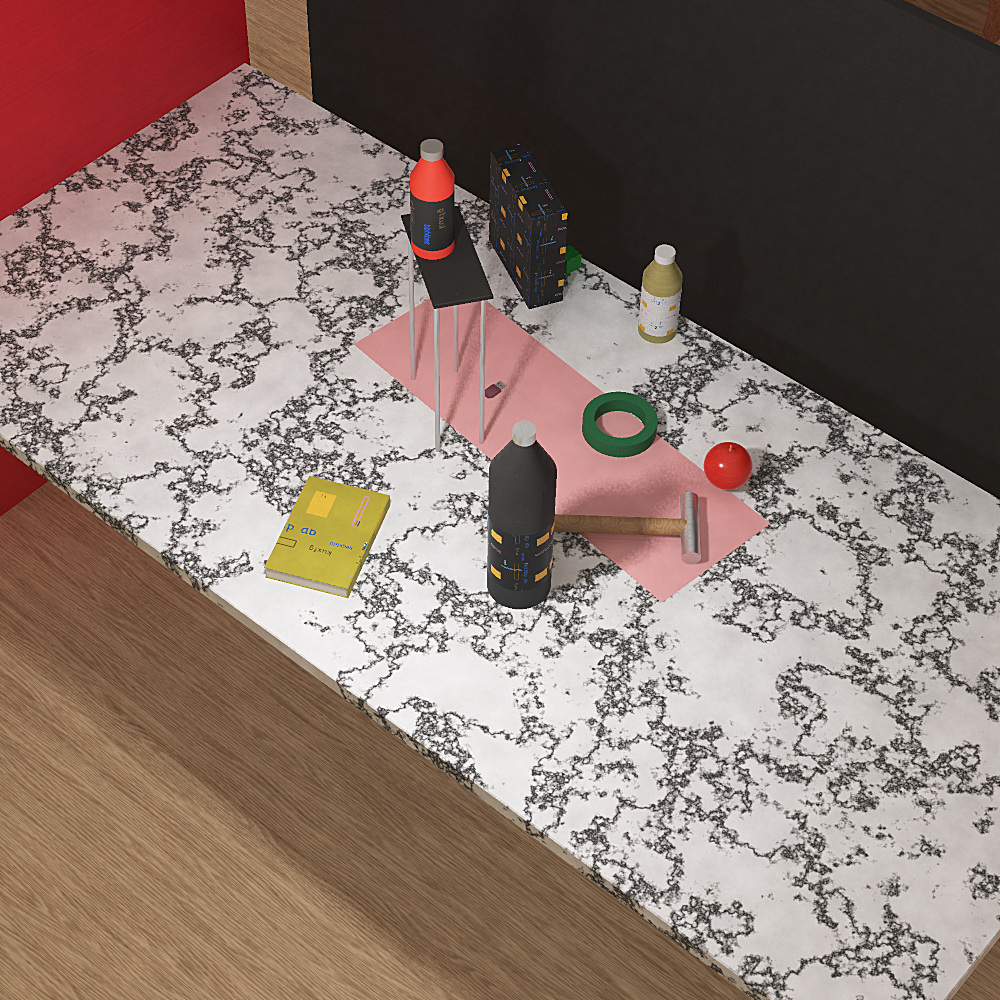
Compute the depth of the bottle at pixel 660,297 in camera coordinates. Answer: about 3.13 m
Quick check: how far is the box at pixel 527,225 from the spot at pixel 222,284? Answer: about 0.50 m
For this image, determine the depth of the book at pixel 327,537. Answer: about 2.91 m
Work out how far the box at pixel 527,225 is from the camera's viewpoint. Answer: about 3.14 m
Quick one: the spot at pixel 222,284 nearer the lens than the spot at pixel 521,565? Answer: no
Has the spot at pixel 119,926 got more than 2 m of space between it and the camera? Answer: yes
